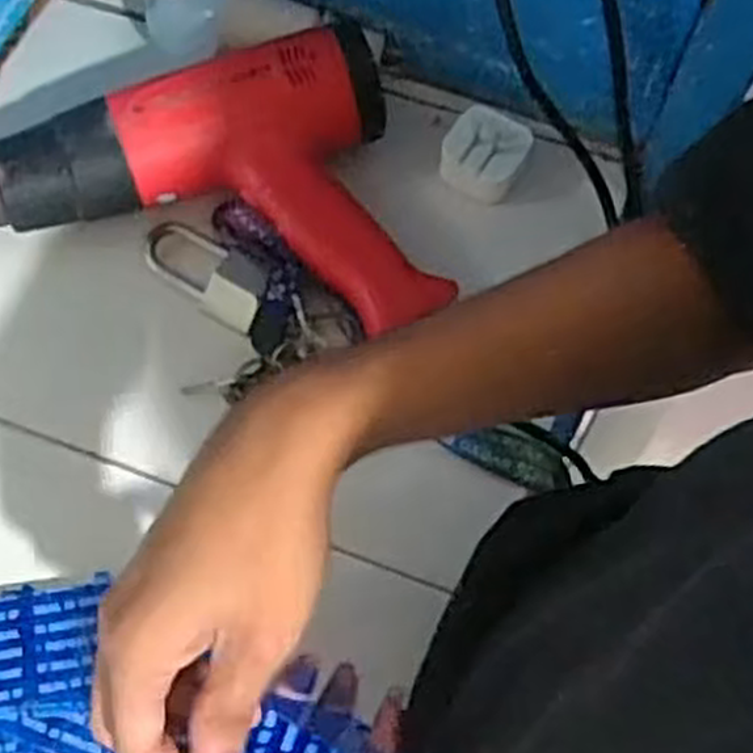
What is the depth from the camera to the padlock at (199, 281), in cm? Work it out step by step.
Opposite edges: (148, 234), (259, 306)
True span parallel to the image plane ~ 7.5 cm
Span in the image = sqrt((259 - 148)**2 + (306 - 234)**2) = 132 px
Focal length ~ 1050 px
Depth = focal length * true span / span in the image = 1050 * 7.5 / 132 = 59.7 cm
